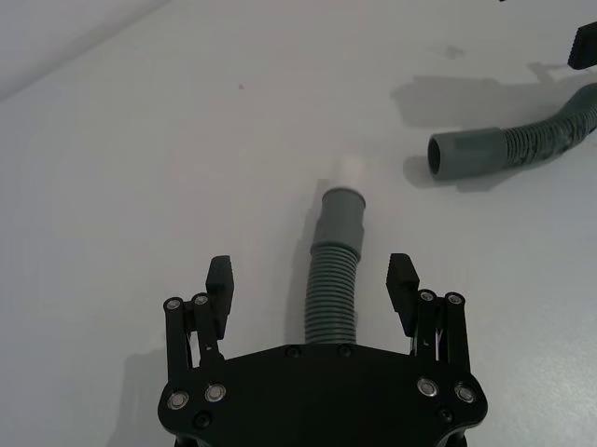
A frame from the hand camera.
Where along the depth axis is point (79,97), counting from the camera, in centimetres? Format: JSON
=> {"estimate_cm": 35.0}
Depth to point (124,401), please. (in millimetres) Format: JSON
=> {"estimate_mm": 199}
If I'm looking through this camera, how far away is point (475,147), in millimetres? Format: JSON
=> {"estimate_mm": 245}
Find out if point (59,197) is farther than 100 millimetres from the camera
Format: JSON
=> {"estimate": true}
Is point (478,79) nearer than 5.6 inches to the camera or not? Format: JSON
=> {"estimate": false}
